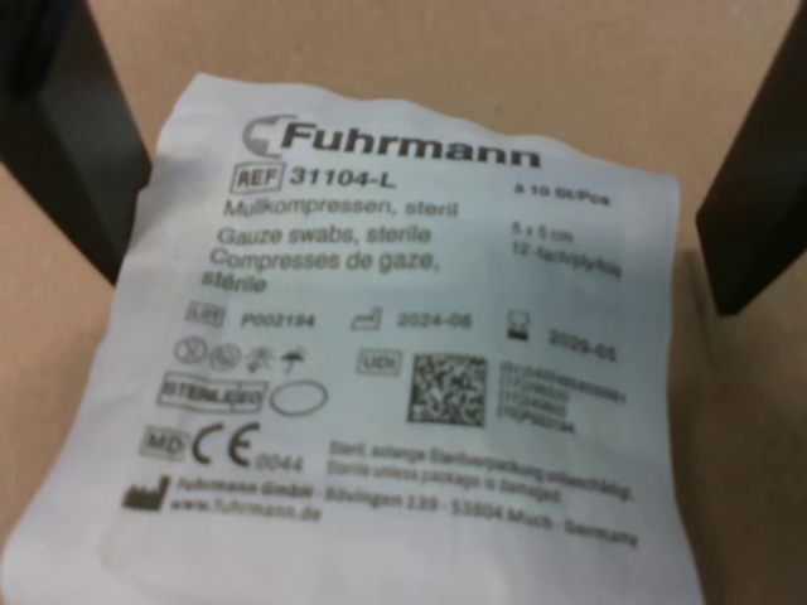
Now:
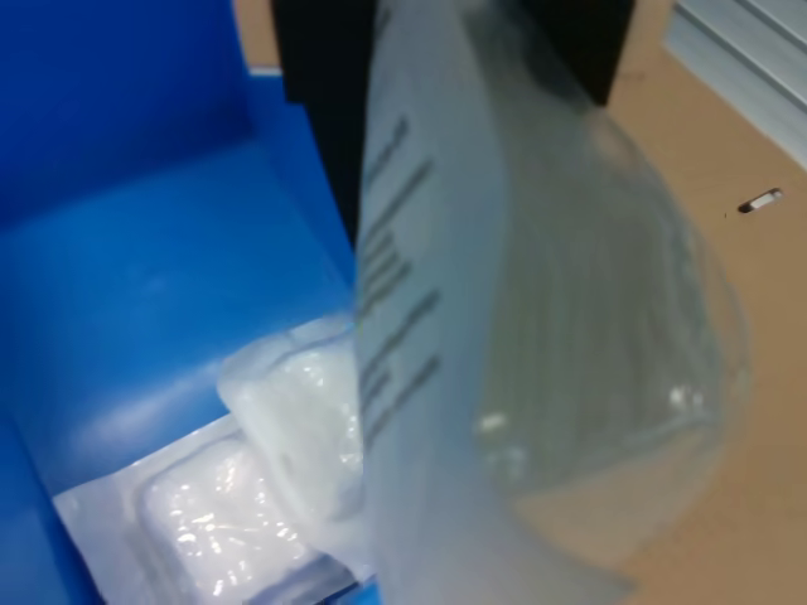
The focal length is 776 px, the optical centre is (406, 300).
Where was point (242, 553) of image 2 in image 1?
out of view
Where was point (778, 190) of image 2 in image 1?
out of view
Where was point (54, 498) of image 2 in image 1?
out of view
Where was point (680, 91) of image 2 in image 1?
out of view
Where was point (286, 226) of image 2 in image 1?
out of view
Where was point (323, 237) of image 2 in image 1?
out of view
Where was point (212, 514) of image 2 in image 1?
out of view
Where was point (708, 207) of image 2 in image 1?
out of view
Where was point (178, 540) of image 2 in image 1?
out of view
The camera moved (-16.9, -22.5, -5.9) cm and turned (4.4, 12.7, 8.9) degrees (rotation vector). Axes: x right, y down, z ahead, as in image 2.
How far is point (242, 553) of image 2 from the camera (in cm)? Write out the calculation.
Same point in image 1: out of view, so can't triangulate
Estimated depth: about 23.5 cm
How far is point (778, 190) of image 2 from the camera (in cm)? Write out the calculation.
Same point in image 1: out of view, so can't triangulate
Estimated depth: about 37.8 cm
